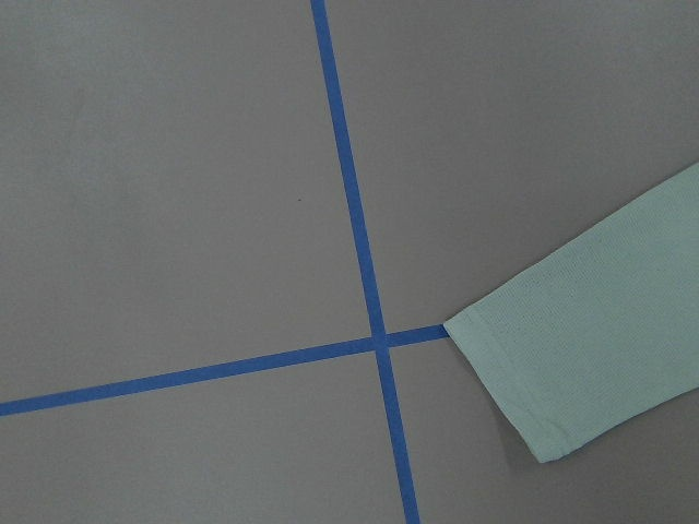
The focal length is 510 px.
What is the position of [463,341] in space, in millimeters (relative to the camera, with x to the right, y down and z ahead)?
(79, 53, 352)

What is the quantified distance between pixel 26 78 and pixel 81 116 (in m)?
0.052

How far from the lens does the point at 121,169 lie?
370mm

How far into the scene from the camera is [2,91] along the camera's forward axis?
37.5 cm

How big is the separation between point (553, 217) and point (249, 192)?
214 millimetres

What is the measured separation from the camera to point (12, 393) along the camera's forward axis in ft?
1.219

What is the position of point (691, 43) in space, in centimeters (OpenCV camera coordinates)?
(23.7, -15.4, 35.0)

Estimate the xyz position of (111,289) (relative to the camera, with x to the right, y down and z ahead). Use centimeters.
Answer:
(-17.3, 1.8, 36.9)

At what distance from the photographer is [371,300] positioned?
1.173 ft

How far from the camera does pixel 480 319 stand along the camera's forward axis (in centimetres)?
35.2

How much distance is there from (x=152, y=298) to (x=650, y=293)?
34.9 cm

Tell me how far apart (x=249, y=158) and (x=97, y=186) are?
0.114 metres

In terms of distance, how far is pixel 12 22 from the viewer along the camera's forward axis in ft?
1.233

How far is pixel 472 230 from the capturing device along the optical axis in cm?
35.5

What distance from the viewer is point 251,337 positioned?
0.361 m

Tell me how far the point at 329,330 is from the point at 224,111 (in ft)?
0.570

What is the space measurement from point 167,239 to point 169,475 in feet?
0.556

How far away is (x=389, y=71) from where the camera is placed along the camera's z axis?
14.17 inches
